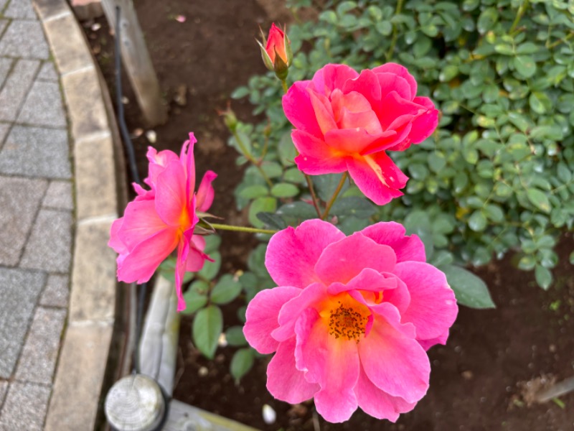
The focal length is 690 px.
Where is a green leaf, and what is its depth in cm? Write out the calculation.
Pixel: (207, 330)
Edges: (204, 355), (210, 305)
Apparent size = sqrt((210 - 204)**2 + (355 - 305)**2) = 50 px
Physical size ~ 3.5 cm
Depth = focal length * physical size / apparent size = 690 * 3.5 / 50 = 48.3 cm
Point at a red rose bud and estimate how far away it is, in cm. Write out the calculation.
Pixel: (276, 52)
Edges: (271, 24), (282, 79)
Apparent size = sqrt((282 - 271)**2 + (79 - 24)**2) = 56 px
Physical size ~ 2.8 cm
Depth = focal length * physical size / apparent size = 690 * 2.8 / 56 = 34.5 cm
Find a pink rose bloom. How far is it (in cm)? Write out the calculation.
Pixel: (349, 319)
Edges: (272, 237), (422, 395)
Apparent size = sqrt((422 - 272)**2 + (395 - 237)**2) = 218 px
Physical size ~ 9.6 cm
Depth = focal length * physical size / apparent size = 690 * 9.6 / 218 = 30.4 cm
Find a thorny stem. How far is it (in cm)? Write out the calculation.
Pixel: (240, 228)
Edges: (209, 224), (276, 232)
Apparent size = sqrt((276 - 209)**2 + (232 - 224)**2) = 67 px
Physical size ~ 3.3 cm
Depth = focal length * physical size / apparent size = 690 * 3.3 / 67 = 34.0 cm
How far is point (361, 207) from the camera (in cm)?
41.5
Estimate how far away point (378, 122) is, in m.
0.31
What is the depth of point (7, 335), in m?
0.65
